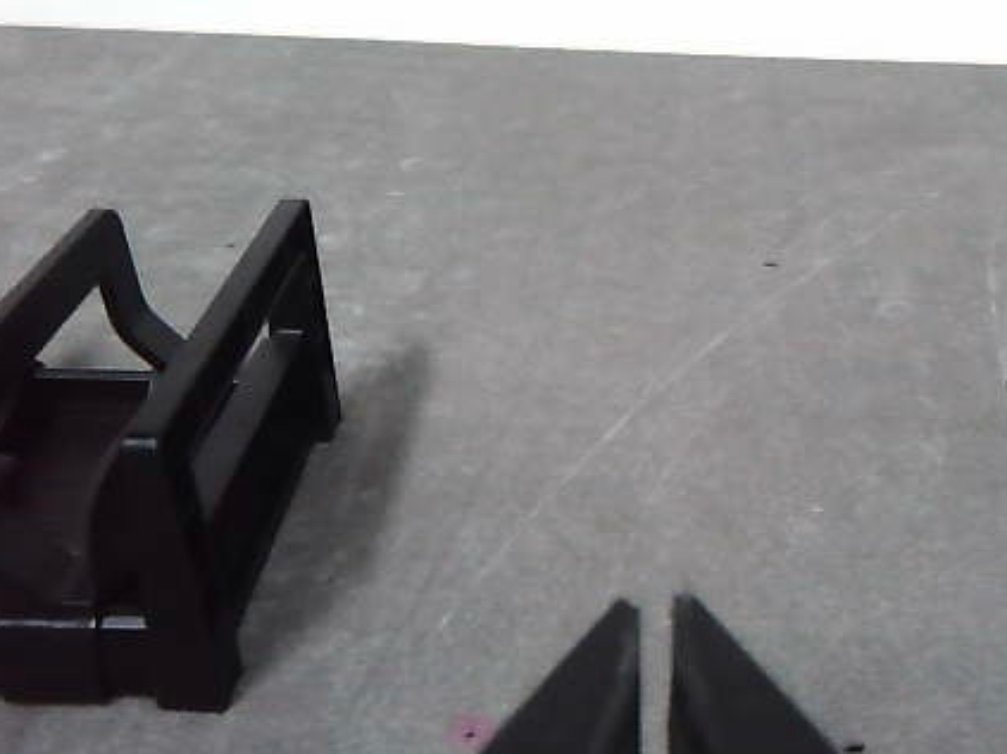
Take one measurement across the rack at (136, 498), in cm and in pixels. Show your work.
Real span ≈ 13.3 cm
Edges: (105, 210), (105, 700)
Span in pixels = 700 − 210 = 490 px
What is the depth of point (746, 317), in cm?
41.8
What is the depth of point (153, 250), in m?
0.440
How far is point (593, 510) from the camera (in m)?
0.319
